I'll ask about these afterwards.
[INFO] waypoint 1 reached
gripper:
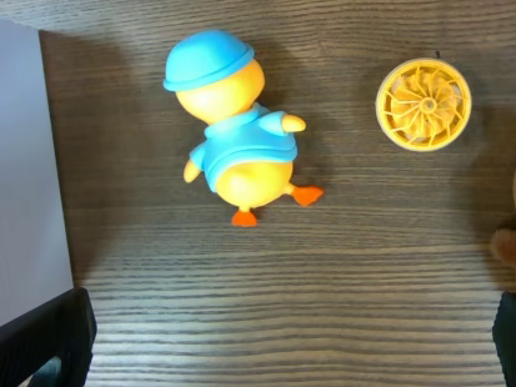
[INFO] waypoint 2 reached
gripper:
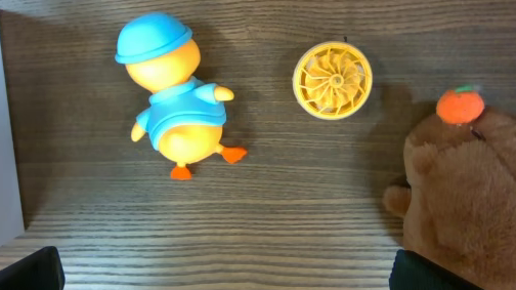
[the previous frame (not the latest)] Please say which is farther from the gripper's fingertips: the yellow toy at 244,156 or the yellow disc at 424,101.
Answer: The yellow disc.
